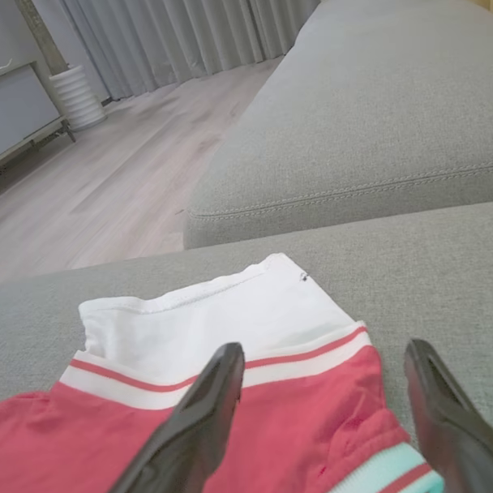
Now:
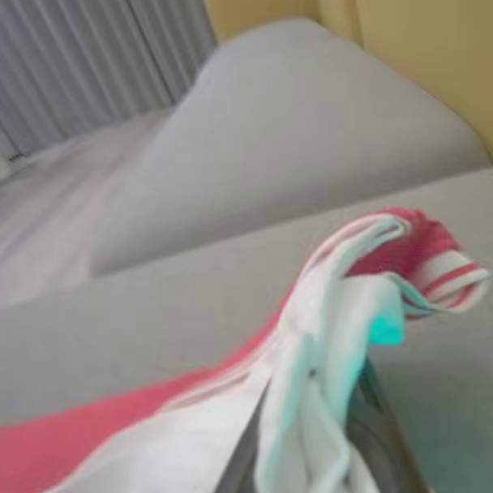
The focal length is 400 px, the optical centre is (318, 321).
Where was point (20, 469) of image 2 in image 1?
out of view
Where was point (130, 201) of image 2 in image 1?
[236, 162]
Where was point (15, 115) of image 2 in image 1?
[112, 59]
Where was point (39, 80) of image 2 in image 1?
[138, 26]
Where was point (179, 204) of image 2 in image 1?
[291, 173]
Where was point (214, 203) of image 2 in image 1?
[332, 177]
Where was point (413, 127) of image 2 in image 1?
out of view
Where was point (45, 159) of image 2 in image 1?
[135, 106]
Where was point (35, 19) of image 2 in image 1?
out of view
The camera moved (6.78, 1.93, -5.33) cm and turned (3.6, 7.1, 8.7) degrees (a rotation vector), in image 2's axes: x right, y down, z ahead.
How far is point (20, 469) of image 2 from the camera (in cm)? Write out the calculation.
In image 1: out of view, so can't triangulate
Depth by eye: about 17.8 cm
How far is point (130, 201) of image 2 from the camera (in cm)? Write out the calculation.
In image 1: (236, 162)
Lens distortion: small
Corrected for the turn = (236, 162) rotated by (-3.6, -7.1, -8.7) degrees = (163, 203)
Parallax in x = 163 - 130 = 33 px
Pixels from centre = 163 - 318 = -155 px
Depth = (focal length * move right - pixels from centre * move ahead) / parallax = (400 * 6.78 - (-155) * (-5.33)) / 33 = (2712 - 826.15) / 33 = 1885.85 / 33 = 57.1 cm
